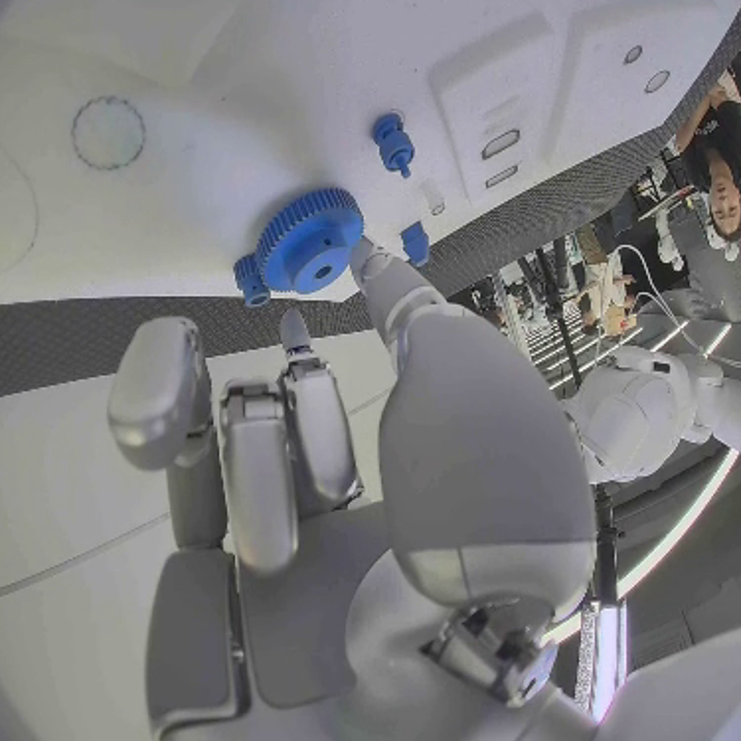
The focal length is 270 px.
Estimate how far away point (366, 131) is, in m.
0.10
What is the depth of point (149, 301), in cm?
13.4
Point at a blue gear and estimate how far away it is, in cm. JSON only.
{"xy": [309, 242], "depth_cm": 12.7}
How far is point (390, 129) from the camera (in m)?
0.10
